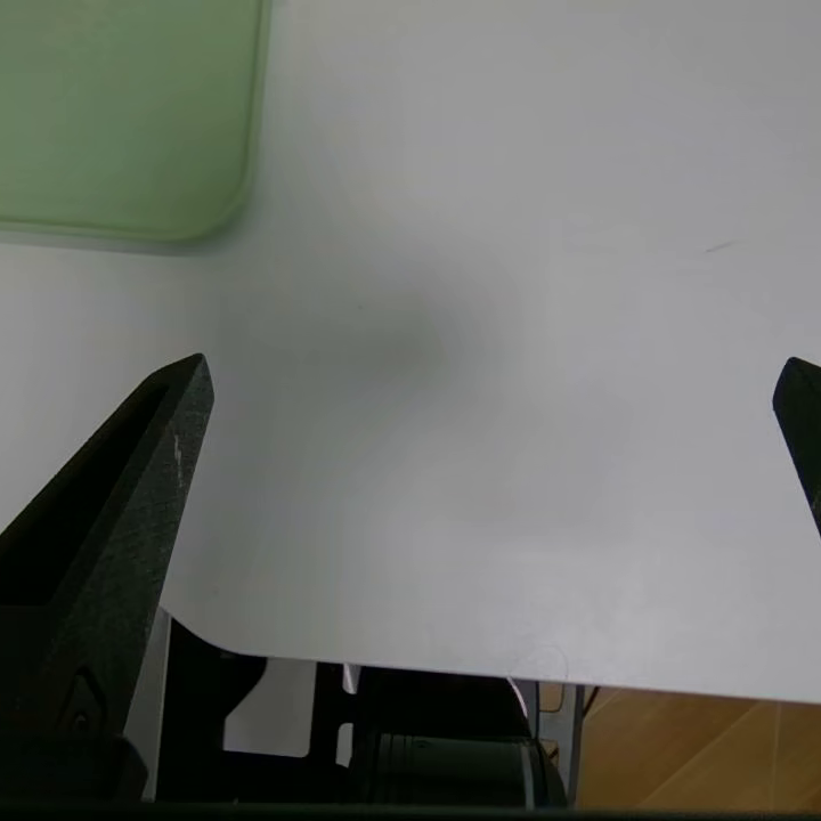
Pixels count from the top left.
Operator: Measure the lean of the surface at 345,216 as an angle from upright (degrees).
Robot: 90
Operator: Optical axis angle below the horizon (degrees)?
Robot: 88
